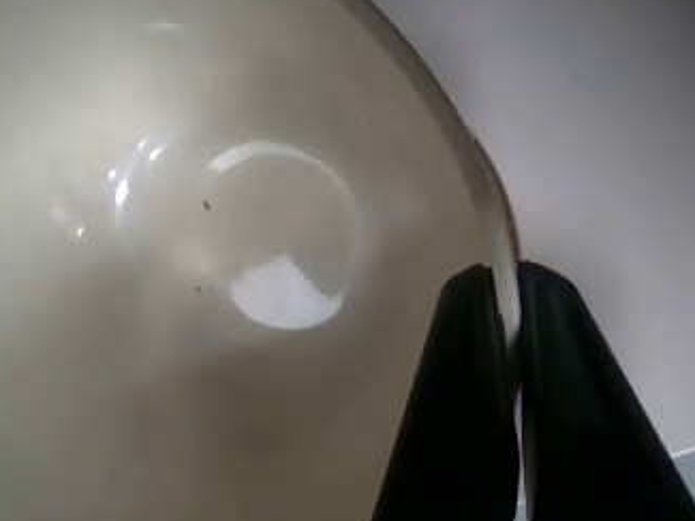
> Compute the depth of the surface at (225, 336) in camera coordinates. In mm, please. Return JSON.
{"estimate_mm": 203}
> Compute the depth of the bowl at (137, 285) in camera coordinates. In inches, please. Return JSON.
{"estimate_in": 8.1}
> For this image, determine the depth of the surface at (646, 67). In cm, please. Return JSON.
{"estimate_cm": 20.5}
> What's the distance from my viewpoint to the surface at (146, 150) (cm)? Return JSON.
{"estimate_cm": 19.5}
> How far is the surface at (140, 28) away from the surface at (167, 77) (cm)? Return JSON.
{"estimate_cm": 1.4}
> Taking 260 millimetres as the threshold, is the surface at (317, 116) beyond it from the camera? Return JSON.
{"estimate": false}
